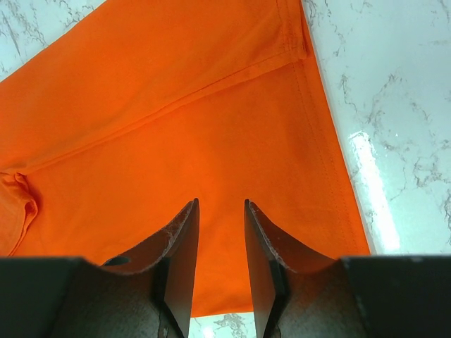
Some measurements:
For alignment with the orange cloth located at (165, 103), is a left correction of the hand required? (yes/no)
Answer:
Yes
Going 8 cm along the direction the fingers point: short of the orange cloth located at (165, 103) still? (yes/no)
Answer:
Yes
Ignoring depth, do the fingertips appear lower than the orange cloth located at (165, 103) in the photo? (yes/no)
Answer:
Yes
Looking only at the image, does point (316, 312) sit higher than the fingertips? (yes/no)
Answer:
No
